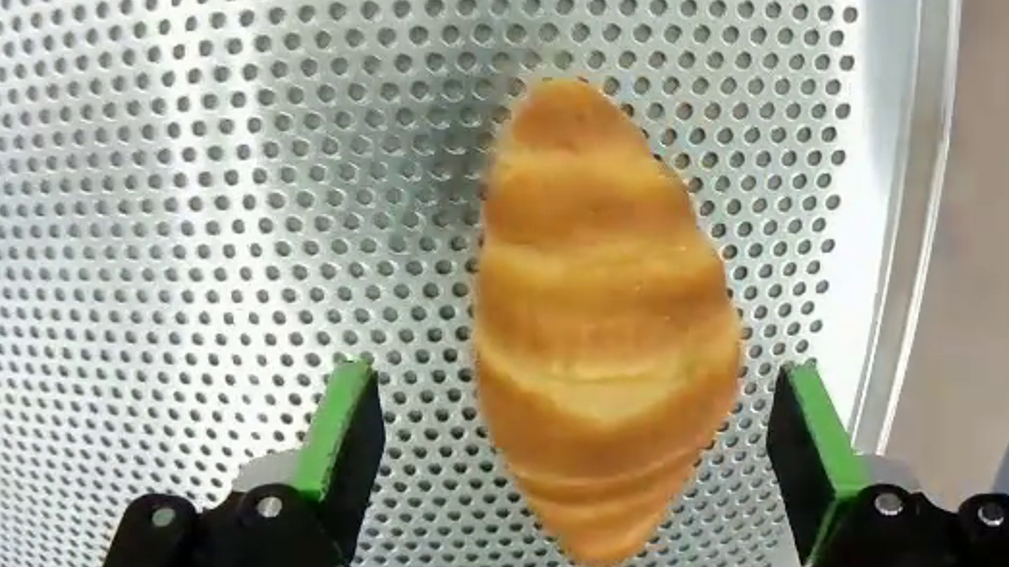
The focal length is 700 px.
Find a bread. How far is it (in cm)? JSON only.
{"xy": [604, 315], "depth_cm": 14.9}
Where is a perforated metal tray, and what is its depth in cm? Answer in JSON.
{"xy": [253, 26], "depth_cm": 16.3}
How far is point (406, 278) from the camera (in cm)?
18.6
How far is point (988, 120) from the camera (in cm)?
20.1
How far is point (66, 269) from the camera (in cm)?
17.1
